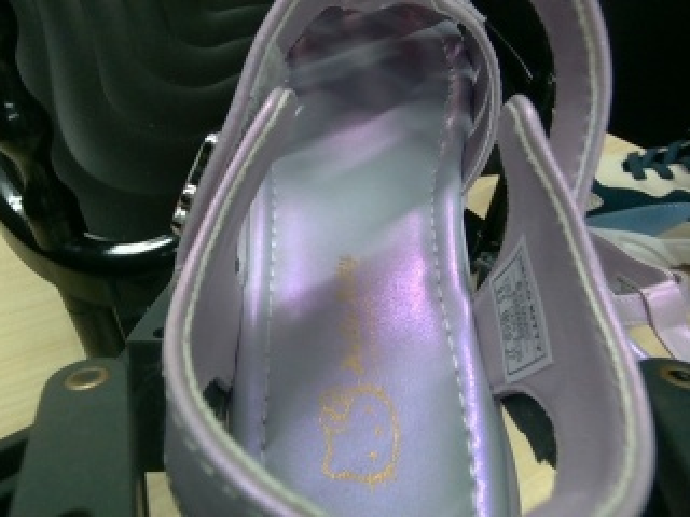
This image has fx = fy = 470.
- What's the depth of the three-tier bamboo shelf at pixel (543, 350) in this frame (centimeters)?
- Three-tier bamboo shelf not visible
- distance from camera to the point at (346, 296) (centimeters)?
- 9.5cm
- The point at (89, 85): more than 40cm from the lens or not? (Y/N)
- N
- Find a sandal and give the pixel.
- (371, 324)
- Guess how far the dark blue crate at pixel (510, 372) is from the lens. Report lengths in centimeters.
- Not in view
